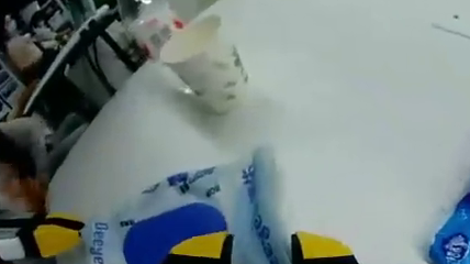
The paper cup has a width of 5 cm.
